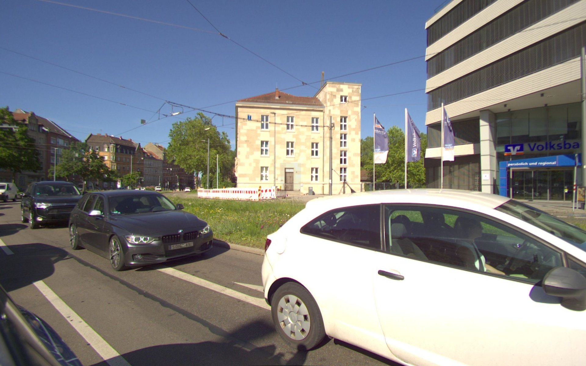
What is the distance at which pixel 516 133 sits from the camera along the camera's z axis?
28470 millimetres

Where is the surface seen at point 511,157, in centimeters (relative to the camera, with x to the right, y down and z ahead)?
(2084, -223, 2852)

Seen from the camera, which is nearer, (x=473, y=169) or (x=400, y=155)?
(x=473, y=169)

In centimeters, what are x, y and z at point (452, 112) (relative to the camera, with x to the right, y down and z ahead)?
(1679, -694, 3113)

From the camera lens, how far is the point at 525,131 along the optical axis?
28.0 m

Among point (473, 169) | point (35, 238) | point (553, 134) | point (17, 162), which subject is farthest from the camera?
point (17, 162)

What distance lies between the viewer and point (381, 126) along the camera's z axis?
24925 mm

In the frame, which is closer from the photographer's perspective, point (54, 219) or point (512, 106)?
point (54, 219)

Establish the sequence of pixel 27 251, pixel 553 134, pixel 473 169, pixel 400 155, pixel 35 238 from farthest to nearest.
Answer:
pixel 400 155 > pixel 473 169 > pixel 553 134 > pixel 35 238 > pixel 27 251

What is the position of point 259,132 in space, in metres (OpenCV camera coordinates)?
(-4.00, -6.70, 42.08)

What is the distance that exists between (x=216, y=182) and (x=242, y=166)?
1048 cm

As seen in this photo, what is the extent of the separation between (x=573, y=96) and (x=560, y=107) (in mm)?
2418

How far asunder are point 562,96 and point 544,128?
138 inches

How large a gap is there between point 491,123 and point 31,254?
33.9 meters

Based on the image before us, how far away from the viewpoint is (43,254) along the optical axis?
6792 millimetres

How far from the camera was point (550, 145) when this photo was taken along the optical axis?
26.5 m

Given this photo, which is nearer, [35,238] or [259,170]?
[35,238]

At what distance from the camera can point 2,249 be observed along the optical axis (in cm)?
737

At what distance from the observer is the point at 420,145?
75.6 feet

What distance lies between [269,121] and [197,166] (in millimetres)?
32611

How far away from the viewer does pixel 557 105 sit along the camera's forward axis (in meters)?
26.6

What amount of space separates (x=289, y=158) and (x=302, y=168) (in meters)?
2.30

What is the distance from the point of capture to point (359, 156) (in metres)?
43.0
